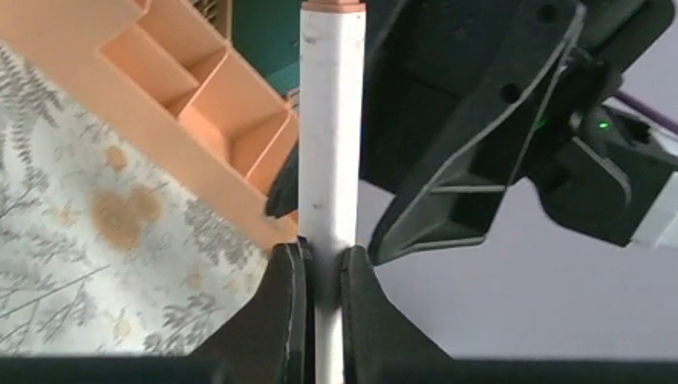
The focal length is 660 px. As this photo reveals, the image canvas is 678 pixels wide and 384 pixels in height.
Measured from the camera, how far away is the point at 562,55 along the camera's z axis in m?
0.245

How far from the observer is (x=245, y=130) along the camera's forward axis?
57.6 centimetres

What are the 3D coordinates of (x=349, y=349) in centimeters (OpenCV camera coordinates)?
(0.1, 2.1, 8.8)

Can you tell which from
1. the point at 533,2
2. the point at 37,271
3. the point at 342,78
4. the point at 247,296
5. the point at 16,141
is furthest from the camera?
the point at 247,296

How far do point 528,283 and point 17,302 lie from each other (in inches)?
24.27

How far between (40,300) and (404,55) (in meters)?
0.239

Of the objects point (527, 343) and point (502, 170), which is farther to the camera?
point (527, 343)

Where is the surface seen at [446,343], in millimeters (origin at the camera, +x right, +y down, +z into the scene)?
(137, 194, 852)

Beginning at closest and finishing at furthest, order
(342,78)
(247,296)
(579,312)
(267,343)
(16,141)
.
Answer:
(267,343) < (342,78) < (16,141) < (247,296) < (579,312)

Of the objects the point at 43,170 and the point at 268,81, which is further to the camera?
the point at 268,81

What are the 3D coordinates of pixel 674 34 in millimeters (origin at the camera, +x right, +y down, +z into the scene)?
(368, -173, 713)

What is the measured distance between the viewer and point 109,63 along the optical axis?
1.478ft

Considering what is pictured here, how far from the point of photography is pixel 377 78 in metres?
0.268

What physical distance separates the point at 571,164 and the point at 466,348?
1.821ft

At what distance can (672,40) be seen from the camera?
0.715 metres

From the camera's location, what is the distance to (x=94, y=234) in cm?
42.0

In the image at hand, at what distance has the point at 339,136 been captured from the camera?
0.120 m

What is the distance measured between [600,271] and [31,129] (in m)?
0.642

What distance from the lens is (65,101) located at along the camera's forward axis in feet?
1.489

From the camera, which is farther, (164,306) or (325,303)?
(164,306)

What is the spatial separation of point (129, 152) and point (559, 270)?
0.536 m

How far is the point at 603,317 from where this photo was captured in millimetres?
793

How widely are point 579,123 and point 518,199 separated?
0.473m
